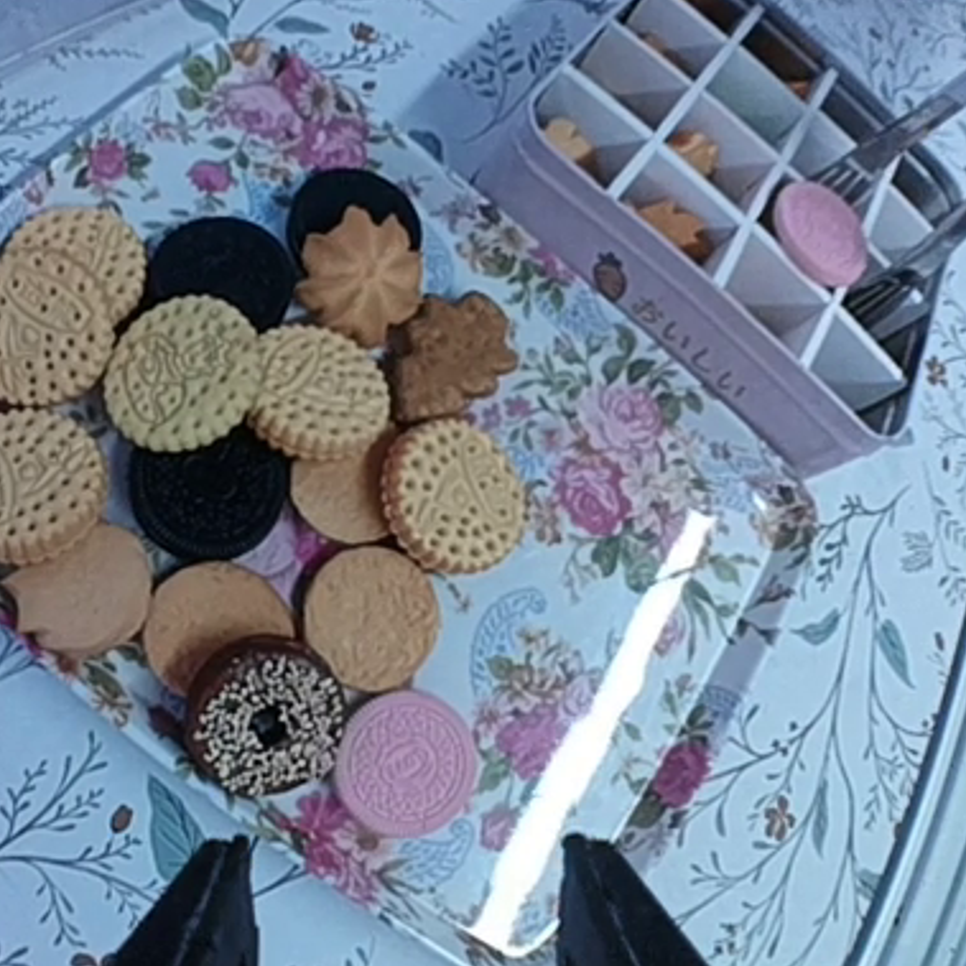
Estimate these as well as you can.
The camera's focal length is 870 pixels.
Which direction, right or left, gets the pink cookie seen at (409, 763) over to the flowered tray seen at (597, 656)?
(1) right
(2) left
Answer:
(1) right
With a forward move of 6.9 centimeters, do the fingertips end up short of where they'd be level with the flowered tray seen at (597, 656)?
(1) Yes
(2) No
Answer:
(1) Yes
